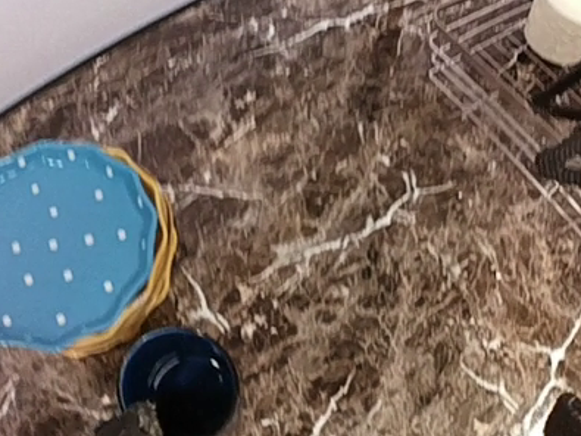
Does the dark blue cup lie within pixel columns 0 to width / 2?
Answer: yes
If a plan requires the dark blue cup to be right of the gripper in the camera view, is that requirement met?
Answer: no
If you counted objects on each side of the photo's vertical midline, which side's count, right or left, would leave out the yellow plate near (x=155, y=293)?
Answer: right
